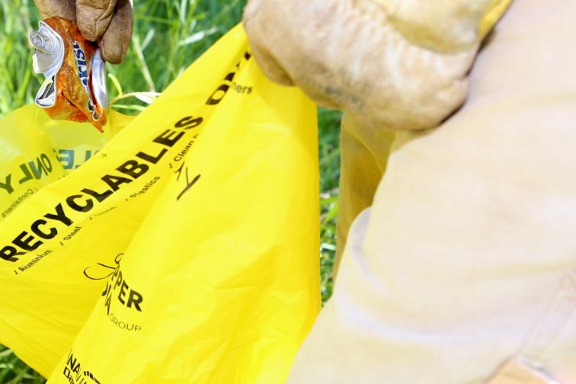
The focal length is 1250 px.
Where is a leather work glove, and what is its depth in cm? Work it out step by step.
Location: (375, 14)
Edge pixels: (246, 5), (498, 16)
Size in pixels = sqrt((498 - 246)^2 + (16 - 5)^2) = 252 px
True size: about 17.0 cm
Distance = focal length * true size / size in pixels = 1250 * 17.0 / 252 = 84.3 cm
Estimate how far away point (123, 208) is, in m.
1.101
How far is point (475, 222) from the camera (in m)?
0.844
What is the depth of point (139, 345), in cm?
103.9
